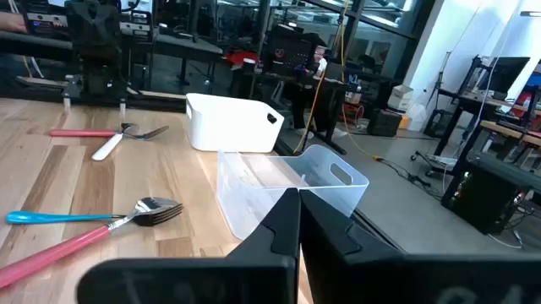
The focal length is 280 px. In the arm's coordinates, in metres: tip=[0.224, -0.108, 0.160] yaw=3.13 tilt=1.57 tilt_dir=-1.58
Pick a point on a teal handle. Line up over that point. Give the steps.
Teal handle: at (18, 216)
Where the gripper would land: below the image
Gap right in the image ≈ -0.248 m
Gap up in the image ≈ 0.148 m
Image right, in the arm's axes = (cos(yaw), sin(yaw)) = (cos(3.13), sin(3.13)) = (-1.000, 0.012)
Image up, in the arm's axes = (-sin(yaw), cos(yaw)) = (-0.012, -1.000)
Move = gap right × image right + gap up × image up = -0.248 × (-1.000, 0.012) + 0.148 × (-0.012, -1.000) = (0.246, -0.151) m
Goal = tip + move = (0.224, -0.108) + (0.246, -0.151) = (0.470, -0.259) m
Length of the move = √(0.246² + (-0.151)²) = 0.289 m
Lined up to begin with (within 0.02 m)? 0.289 ≥ 0.02, so no
